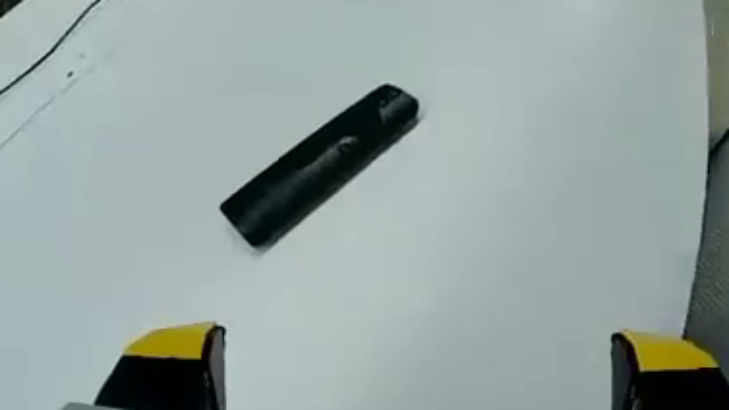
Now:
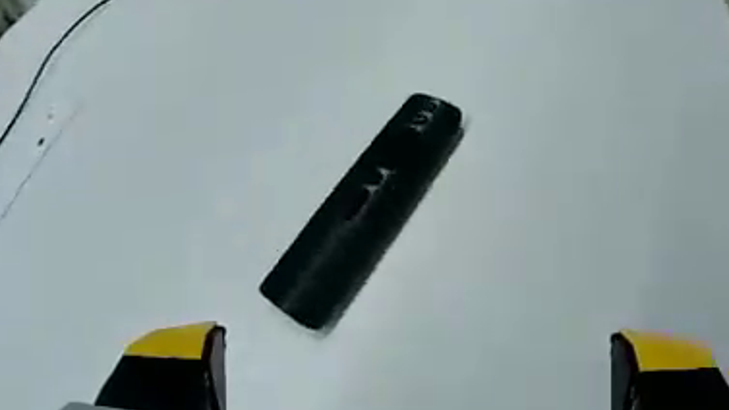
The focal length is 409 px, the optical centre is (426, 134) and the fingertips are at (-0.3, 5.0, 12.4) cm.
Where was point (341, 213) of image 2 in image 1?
[298, 163]
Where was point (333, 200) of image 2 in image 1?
[296, 152]
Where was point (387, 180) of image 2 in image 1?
[342, 145]
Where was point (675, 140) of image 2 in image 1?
[617, 158]
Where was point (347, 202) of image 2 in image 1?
[306, 155]
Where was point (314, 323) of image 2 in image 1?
[255, 242]
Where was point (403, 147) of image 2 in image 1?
[363, 122]
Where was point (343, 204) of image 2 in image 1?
[302, 156]
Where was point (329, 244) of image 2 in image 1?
[283, 183]
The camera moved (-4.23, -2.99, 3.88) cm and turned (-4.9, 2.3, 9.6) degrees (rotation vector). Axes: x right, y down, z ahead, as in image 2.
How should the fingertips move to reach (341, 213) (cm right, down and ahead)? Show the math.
In image 1: (298, 163)
Lens distortion: small
Corrected for the turn = (298, 163) rotated by (4.9, -2.3, -9.6) degrees = (284, 151)
Parallax in y = 151 − 213 = -62 px
Pixels from centre = 151 − 134 = 17 px
Depth = (focal length × move down − pixels from centre × move ahead) ÷ parallax = (409 × (-2.99) − 17 × 3.88) ÷ (-62) = (-1222.91 − 65.96) ÷ (-62) = -1288.87 ÷ (-62) = 20.8 cm
Right of the camera = (x − centre x) × depth ÷ focal length = (341 − 426) × 20.8 ÷ 409 = -4.3 cm
Down from the camera = (y − centre y) × depth ÷ focal length = (213 − 134) × 20.8 ÷ 409 = 4.0 cm
Offset = (right, down, depth) − fingertips = (-4.3, 4.0, 20.8) − (-0.3, 5.0, 12.4) = (-4.0, -1.0, 8.4) cm
If I closed now, would that point be between the fingertips? no
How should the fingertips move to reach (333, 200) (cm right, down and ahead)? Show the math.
In image 1: (296, 152)
Lens distortion: small
Corrected for the turn = (296, 152) rotated by (4.9, -2.3, -9.6) degrees = (280, 140)
Parallax in y = 140 − 200 = -60 px
Pixels from centre = 140 − 134 = 6 px
Depth = (focal length × move down − pixels from centre × move ahead) ÷ parallax = (409 × (-2.99) − 6 × 3.88) ÷ (-60) = (-1222.91 − 23.28) ÷ (-60) = -1246.19 ÷ (-60) = 20.8 cm
Right of the camera = (x − centre x) × depth ÷ focal length = (333 − 426) × 20.8 ÷ 409 = -4.7 cm
Down from the camera = (y − centre y) × depth ÷ focal length = (200 − 134) × 20.8 ÷ 409 = 3.4 cm
Offset = (right, down, depth) − fingertips = (-4.7, 3.4, 20.8) − (-0.3, 5.0, 12.4) = (-4.4, -1.6, 8.4) cm
If I closed now, would that point be between the fingertips? no
